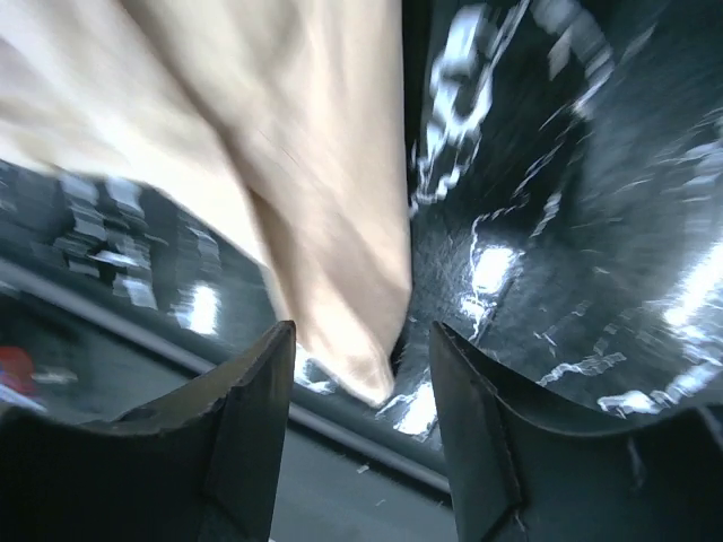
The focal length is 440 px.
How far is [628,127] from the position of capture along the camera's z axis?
160 mm

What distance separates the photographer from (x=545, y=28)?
15.6cm

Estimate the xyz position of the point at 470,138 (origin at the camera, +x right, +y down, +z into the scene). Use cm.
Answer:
(4.2, -5.6, 17.9)

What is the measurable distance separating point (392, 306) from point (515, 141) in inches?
3.53

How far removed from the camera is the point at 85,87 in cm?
15.9

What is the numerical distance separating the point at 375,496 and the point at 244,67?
0.828 ft

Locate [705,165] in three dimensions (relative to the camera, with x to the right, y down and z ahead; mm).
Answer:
(122, -40, 157)

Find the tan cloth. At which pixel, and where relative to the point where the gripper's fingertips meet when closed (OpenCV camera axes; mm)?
(329,250), offset (-16, -32, 63)

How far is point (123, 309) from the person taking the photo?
0.950 ft

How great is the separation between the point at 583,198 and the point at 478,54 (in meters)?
0.07

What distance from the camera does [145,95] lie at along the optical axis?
159 mm

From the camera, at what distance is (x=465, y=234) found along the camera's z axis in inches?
7.71

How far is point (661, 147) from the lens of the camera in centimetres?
15.9

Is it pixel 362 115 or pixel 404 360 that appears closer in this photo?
pixel 362 115

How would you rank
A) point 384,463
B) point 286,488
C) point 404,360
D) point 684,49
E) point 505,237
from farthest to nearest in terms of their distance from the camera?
1. point 286,488
2. point 384,463
3. point 404,360
4. point 505,237
5. point 684,49

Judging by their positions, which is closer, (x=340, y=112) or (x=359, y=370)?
(x=340, y=112)

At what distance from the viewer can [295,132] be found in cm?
18.4

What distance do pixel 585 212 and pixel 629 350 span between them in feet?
0.22
